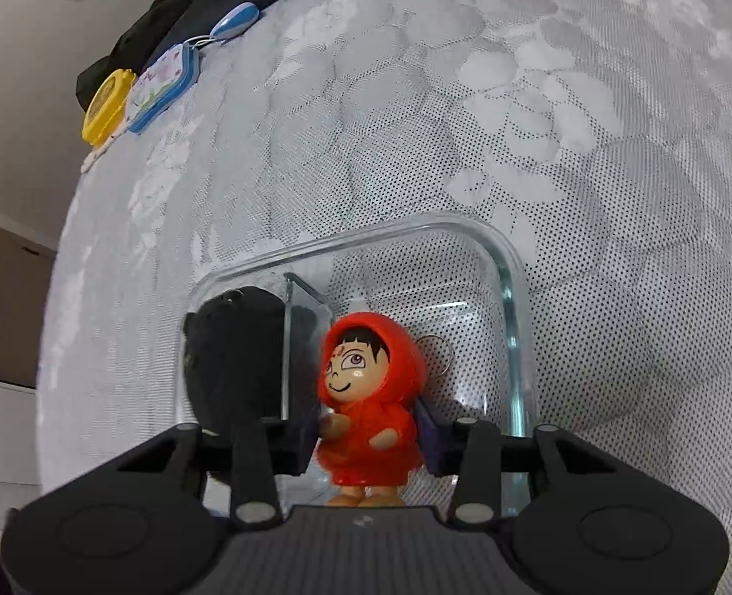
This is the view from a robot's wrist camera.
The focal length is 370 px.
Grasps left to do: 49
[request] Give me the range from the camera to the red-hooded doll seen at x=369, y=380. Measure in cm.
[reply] Approx. 14 cm.
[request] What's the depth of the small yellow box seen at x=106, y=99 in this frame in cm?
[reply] Approx. 50 cm.
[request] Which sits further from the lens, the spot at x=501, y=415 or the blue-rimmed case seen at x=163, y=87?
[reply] The blue-rimmed case seen at x=163, y=87.
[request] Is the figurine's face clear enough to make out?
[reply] Yes, its eyes and smile can be made out.
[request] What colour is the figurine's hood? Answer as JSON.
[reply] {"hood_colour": "red"}
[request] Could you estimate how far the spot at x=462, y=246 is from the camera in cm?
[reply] Approx. 19 cm.
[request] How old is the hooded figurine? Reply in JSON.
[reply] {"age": null, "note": "can't tell from the photo"}
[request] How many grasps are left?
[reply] There are 49 grasps left to do.
